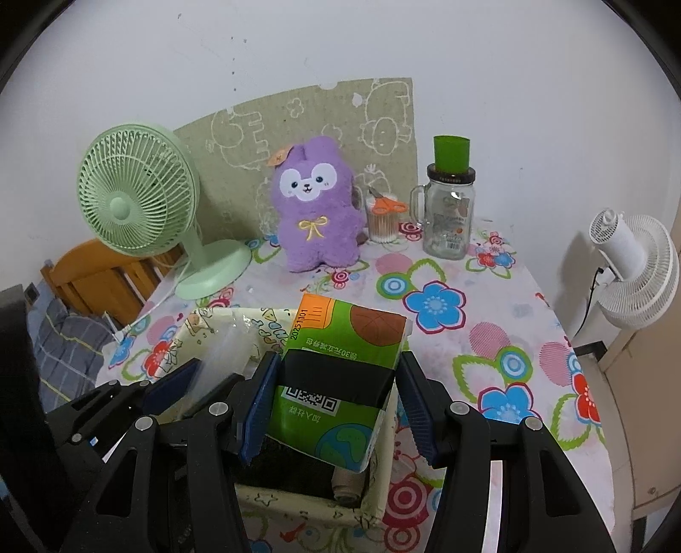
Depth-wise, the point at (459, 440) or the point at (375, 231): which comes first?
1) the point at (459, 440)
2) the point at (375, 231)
1) the point at (459, 440)
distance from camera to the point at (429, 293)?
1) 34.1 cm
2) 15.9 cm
1) 34.1 cm
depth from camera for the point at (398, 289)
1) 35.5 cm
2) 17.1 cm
1) 35.5 cm
